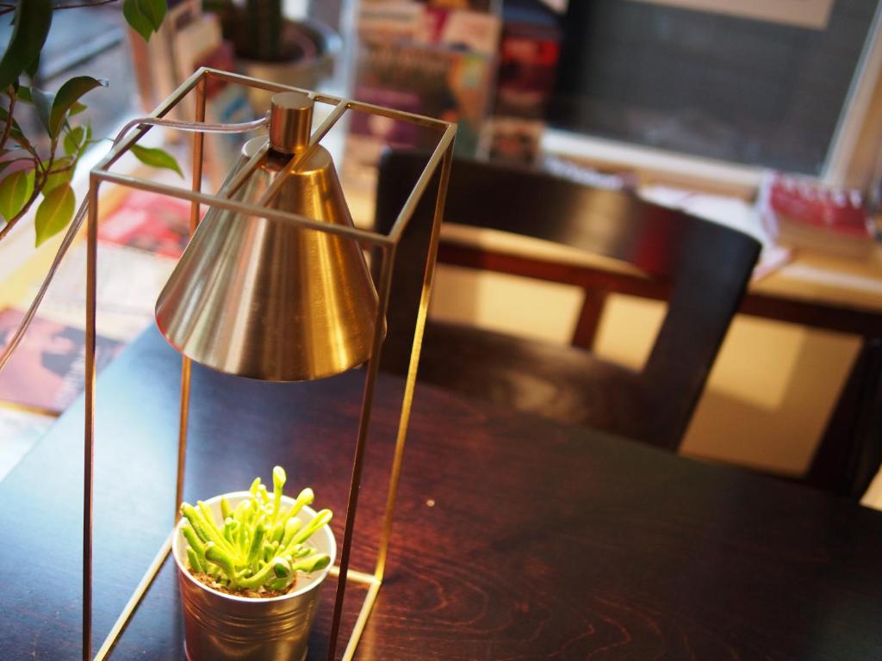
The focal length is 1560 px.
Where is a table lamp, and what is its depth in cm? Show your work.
Position in the image: (276, 271)
Endpoints: (254, 377), (304, 95)
Span in the image = √((304 − 254)² + (377 − 95)²) = 286 px
True span ≈ 16.3 cm
Distance from the camera = focal length × true span ÷ span in the image = 1560 × 16.3 ÷ 286 = 88.9 cm
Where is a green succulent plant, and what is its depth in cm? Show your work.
Position in the image: (255, 539)
Endpoints: (188, 544), (331, 517)
Span in the image = √((331 − 188)² + (544 − 517)²) = 146 px
True span ≈ 9.1 cm
Distance from the camera = focal length × true span ÷ span in the image = 1560 × 9.1 ÷ 146 = 97.2 cm
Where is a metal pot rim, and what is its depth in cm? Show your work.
Position in the image: (256, 598)
Endpoints: (171, 546), (335, 559)
Span in the image = √((335 − 171)² + (559 − 546)²) = 165 px
True span ≈ 10.5 cm
Distance from the camera = focal length × true span ÷ span in the image = 1560 × 10.5 ÷ 165 = 99.3 cm
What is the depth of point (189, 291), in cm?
89.3
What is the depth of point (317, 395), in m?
1.237
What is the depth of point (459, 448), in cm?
121.3
